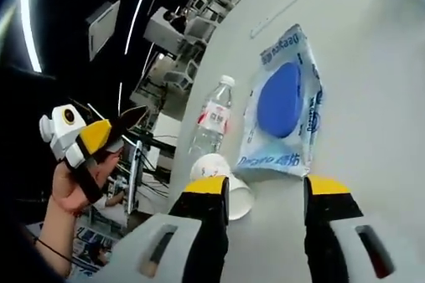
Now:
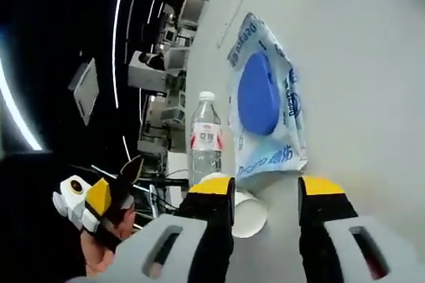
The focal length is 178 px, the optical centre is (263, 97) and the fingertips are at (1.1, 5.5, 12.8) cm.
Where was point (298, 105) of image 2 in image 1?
[317, 125]
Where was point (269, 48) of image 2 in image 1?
[305, 64]
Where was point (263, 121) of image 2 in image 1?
[279, 125]
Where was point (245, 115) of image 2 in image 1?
[262, 113]
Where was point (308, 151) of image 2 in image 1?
[312, 164]
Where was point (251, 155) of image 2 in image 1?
[257, 150]
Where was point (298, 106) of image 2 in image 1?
[316, 125]
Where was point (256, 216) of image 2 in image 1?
[242, 202]
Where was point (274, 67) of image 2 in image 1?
[305, 83]
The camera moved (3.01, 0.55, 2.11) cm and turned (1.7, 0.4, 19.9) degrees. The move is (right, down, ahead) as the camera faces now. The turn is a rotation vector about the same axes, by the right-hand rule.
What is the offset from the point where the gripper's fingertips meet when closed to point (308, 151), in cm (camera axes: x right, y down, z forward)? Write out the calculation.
In image 1: (312, 164)
Lens distortion: too large to triangulate
Estimated depth ≈ 14.3 cm
Right of the camera ≈ 3.9 cm
Down from the camera ≈ 4.6 cm
Offset = (right, down, depth) - fingertips = (3.9, 4.6, 14.3) - (1.1, 5.5, 12.8) = (2.8, -0.9, 1.5) cm
Is that point where the fingertips would close? no
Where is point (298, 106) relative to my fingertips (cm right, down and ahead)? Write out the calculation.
In image 1: (316, 125)
Lens distortion: too large to triangulate
Estimated depth ≈ 15.4 cm
Right of the camera = (x - centre x) · depth / focal length = (298 - 263) · 15.4 / 178 = 3.0 cm
Down from the camera = (y - centre y) · depth / focal length = (106 - 97) · 15.4 / 178 = 0.8 cm
Offset = (right, down, depth) - fingertips = (3.0, 0.8, 15.4) - (1.1, 5.5, 12.8) = (1.9, -4.7, 2.6) cm
Is that point where the fingertips would close? no
